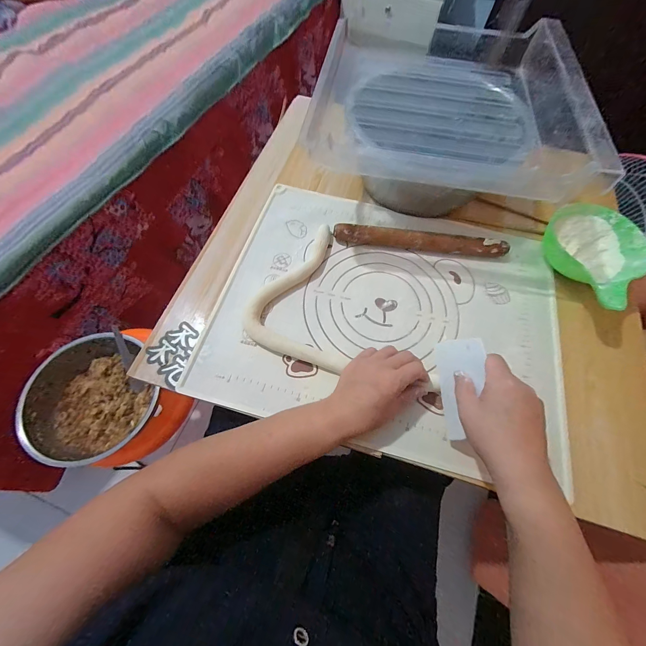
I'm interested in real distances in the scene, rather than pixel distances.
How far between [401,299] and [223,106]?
86.9cm

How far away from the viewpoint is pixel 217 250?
0.470 m

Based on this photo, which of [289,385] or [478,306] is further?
[478,306]

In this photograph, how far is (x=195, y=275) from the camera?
17.62 inches

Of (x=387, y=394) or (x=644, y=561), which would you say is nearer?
(x=387, y=394)

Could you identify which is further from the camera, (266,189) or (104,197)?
(104,197)

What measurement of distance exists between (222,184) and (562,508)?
1085 millimetres

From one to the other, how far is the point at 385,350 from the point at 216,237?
0.342 metres

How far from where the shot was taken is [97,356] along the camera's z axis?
58.0cm

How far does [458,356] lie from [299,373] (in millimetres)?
201

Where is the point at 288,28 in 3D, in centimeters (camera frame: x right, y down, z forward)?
(-12.1, -103.6, 99.7)

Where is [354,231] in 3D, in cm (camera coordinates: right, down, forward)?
(5.1, -14.9, 46.1)

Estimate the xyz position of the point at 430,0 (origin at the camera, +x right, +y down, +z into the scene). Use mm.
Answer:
(437, -1314, 1153)

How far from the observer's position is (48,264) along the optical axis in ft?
1.873

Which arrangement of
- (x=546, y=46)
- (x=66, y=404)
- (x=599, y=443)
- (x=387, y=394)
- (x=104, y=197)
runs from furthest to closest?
(x=104, y=197) > (x=66, y=404) > (x=546, y=46) > (x=599, y=443) > (x=387, y=394)

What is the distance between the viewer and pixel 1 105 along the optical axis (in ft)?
2.355

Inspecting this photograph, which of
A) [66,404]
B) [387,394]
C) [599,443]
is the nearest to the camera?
[387,394]

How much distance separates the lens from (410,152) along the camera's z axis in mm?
438

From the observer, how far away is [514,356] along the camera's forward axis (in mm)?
408

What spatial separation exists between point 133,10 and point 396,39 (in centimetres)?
105.2

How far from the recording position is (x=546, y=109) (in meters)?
0.424

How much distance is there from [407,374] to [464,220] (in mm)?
359

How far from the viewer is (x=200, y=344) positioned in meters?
0.401
